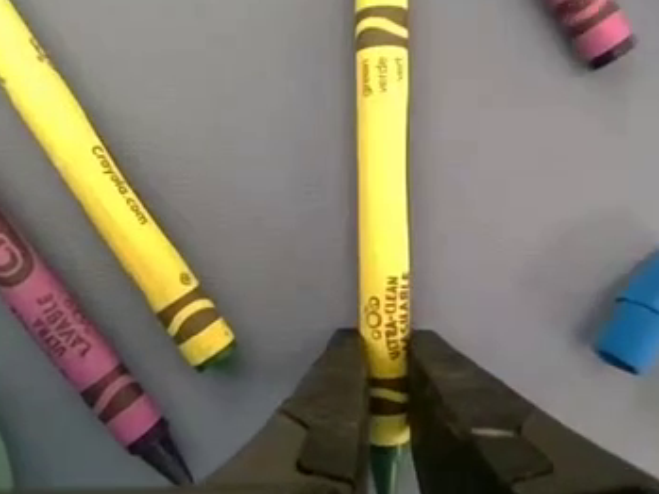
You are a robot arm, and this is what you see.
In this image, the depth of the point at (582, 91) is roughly one hundred ten millimetres.
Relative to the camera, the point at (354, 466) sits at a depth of sixty-two millimetres.
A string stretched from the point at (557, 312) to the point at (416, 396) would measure thirty-seven millimetres.
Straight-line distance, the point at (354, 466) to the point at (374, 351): forty-one millimetres.
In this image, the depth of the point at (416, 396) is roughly ninety-two millimetres.
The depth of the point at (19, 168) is ninety-nine millimetres.
